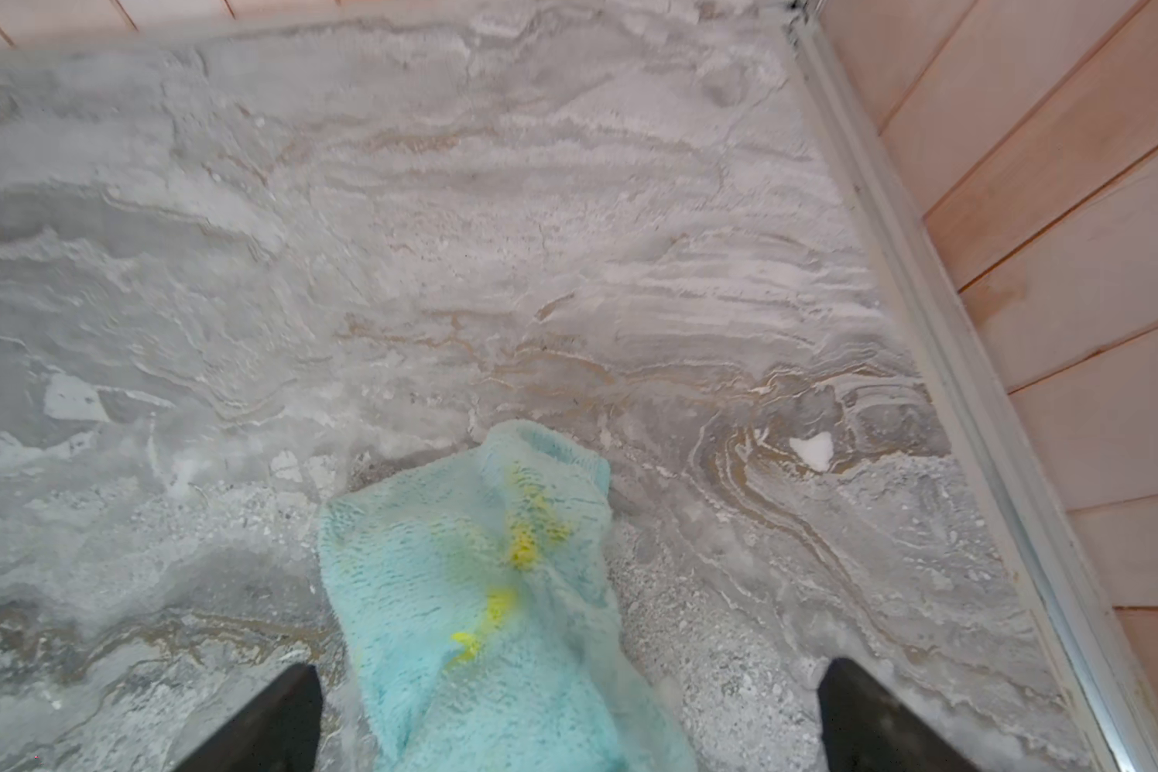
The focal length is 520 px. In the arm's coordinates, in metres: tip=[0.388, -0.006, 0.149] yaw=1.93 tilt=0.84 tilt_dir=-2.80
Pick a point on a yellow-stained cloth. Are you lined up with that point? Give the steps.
Yellow-stained cloth: pixel (505, 647)
Spot straight below the gripper: (587, 663)
Error right in the picture: about -0.026 m
Error up in the picture: about 0.004 m
Picture right, in the arm's axes = (cos(yaw), sin(yaw)) = (cos(1.93), sin(1.93)) = (-0.352, 0.936)
Picture up, in the arm's axes = (-sin(yaw), cos(yaw)) = (-0.936, -0.352)
Move = error right * picture right + error up * picture up = -0.026 * (-0.352, 0.936) + 0.004 * (-0.936, -0.352) = (0.005, -0.026) m
Goal = tip + move = (0.388, -0.006) + (0.005, -0.026) = (0.393, -0.032) m
Distance to move = sqrt(0.005^2 + (-0.026)^2) = 0.026 m
Lined up (within 0.02 m)? 0.026 >= 0.02, so no
